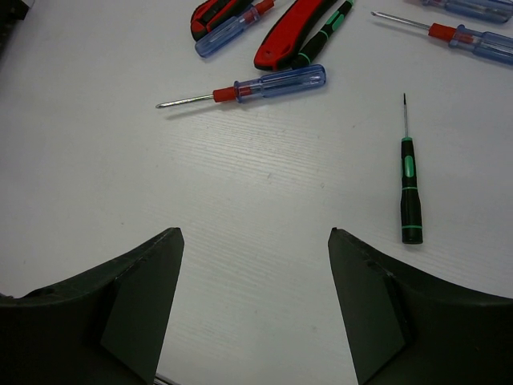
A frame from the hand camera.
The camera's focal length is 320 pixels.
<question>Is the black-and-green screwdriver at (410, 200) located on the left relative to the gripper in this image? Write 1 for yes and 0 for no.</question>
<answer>0</answer>
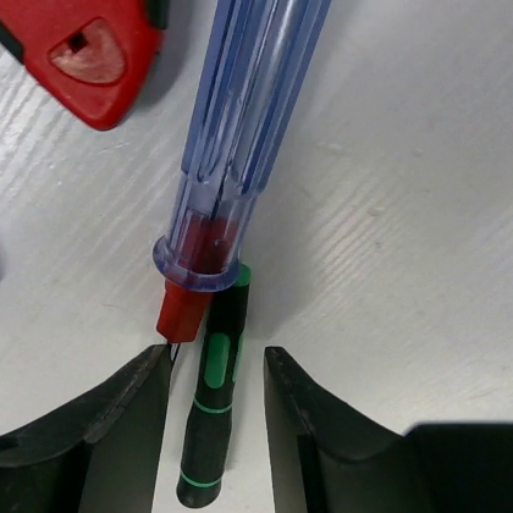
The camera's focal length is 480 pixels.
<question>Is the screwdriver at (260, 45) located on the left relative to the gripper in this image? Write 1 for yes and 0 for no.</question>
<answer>0</answer>
